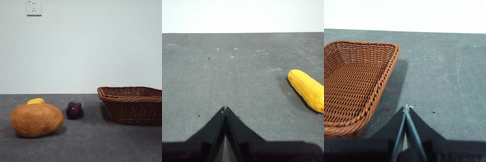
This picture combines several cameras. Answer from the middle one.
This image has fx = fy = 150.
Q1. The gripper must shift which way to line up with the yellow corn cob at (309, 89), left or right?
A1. right

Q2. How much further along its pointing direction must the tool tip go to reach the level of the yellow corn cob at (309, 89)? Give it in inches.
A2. 6.0

